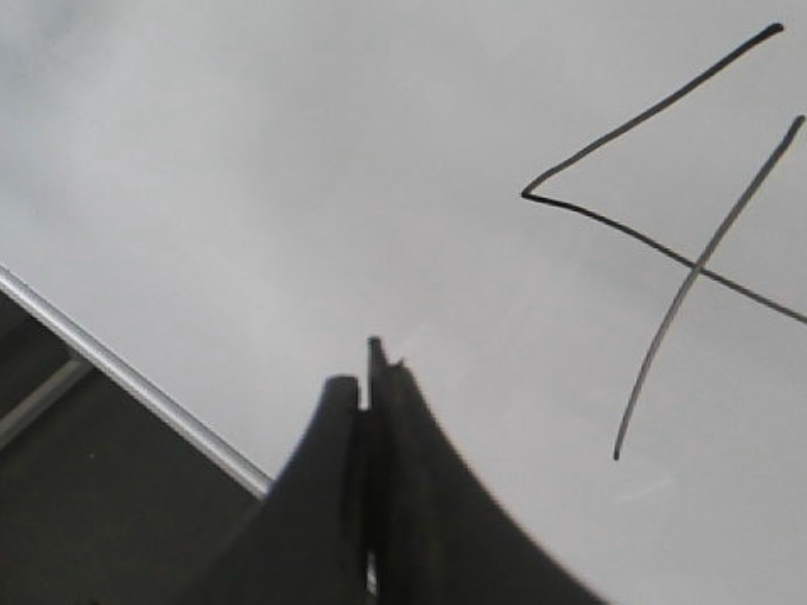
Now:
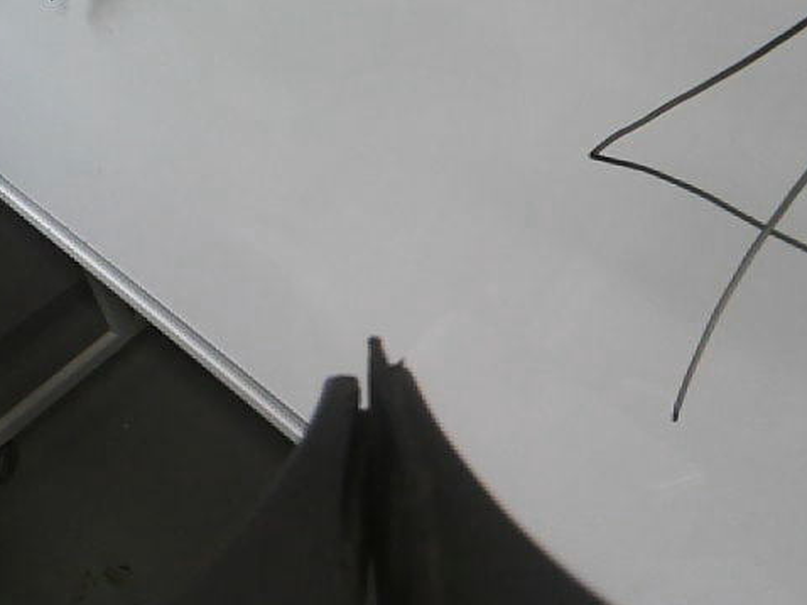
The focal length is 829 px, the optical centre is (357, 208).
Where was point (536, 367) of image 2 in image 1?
[479, 407]
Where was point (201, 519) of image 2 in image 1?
[169, 550]
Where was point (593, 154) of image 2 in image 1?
[525, 194]
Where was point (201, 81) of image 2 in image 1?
[137, 122]
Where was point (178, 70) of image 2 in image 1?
[113, 110]
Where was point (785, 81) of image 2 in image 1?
[708, 121]
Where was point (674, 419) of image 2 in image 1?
[615, 458]
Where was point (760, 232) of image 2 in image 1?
[690, 271]
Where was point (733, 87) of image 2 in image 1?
[658, 126]
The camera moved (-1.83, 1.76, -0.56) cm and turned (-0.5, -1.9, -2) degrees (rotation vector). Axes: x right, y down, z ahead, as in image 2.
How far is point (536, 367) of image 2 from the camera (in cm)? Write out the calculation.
Same point in image 1: (479, 407)
Lens distortion: small
With the camera's turn undone = (479, 407) rotated by (0.5, 1.9, 2) degrees = (500, 405)
Shift in y = 405 - 367 = 38 px
Pixels from centre = 405 - 208 = 197 px
Depth = (focal length * move down - pixels from centre * move ahead) / shift = (829 * 1.76 - 197 * (-0.56)) / 38 = (1459.04 - (-110.32)) / 38 = 1569.36 / 38 = 41.3 cm
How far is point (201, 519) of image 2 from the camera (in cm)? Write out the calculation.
Same point in image 1: (169, 550)
Lens distortion: small
With the camera's turn undone = (169, 550) rotated by (0.5, 1.9, 2) degrees = (187, 533)
Shift in x = 187 - 201 = -14 px
Pixels from centre = 187 - 357 = -170 px
Depth = (focal length * move right - pixels from centre * move ahead) / shift = (829 * (-1.83) - (-170) * (-0.56)) / (-14) = (-1517.07 - 95.2) / (-14) = -1612.27 / (-14) = 115.2 cm
